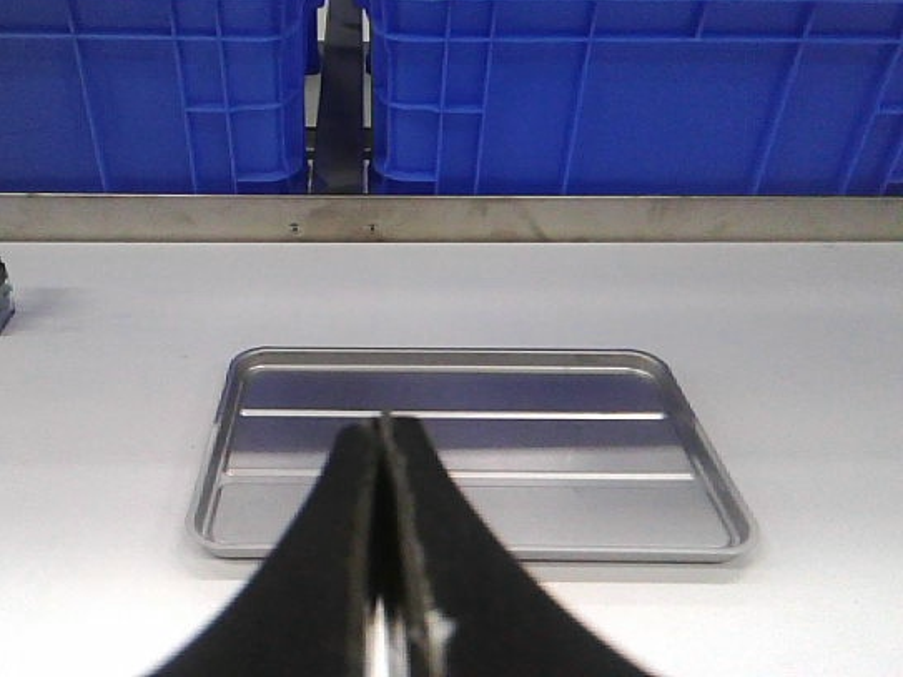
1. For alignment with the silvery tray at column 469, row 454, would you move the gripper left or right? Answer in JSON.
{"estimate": "right"}
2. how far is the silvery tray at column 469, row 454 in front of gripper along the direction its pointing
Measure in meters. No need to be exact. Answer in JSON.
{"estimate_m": 0.22}
